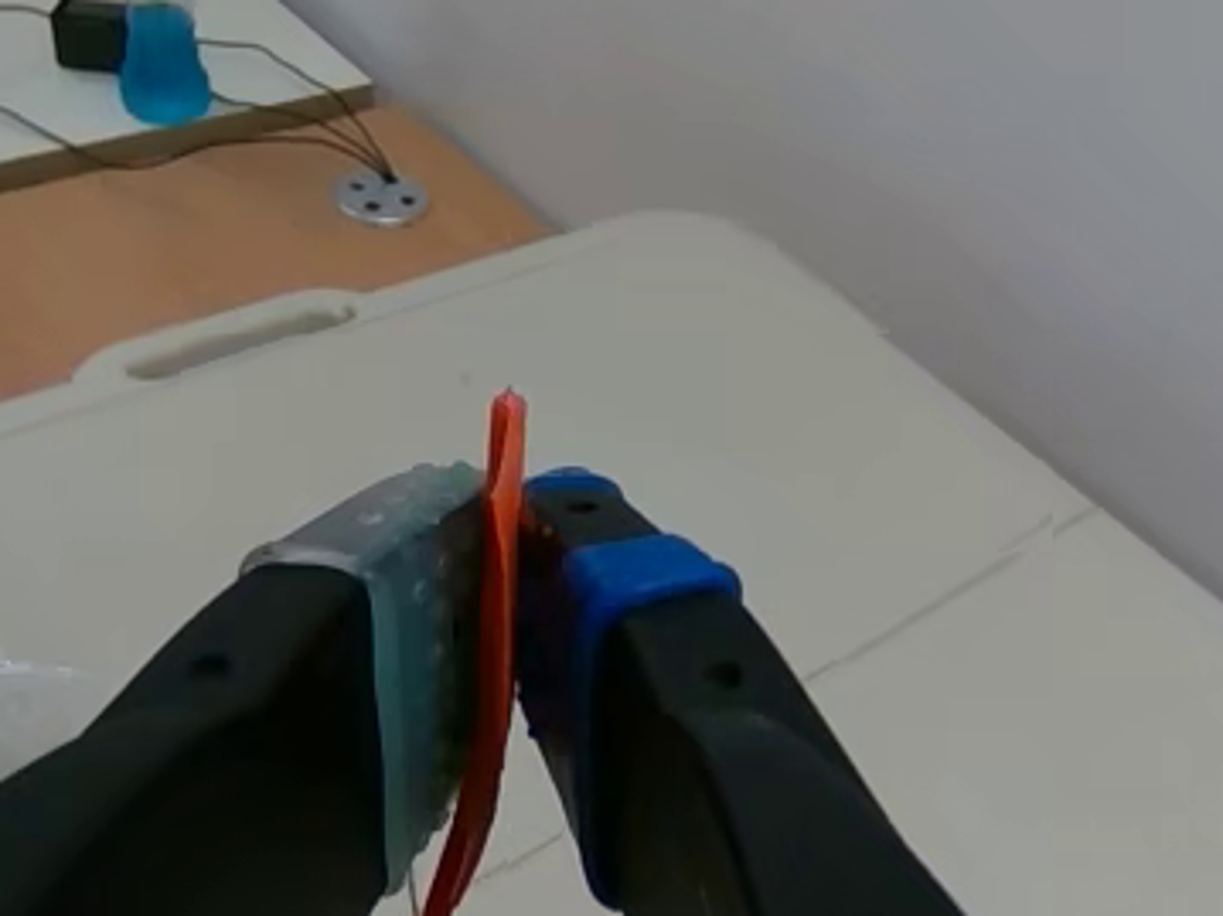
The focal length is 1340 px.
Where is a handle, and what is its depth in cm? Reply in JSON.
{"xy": [189, 345], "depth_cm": 56.8}
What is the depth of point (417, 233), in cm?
101.3
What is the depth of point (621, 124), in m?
0.94
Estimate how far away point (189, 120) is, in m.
1.05
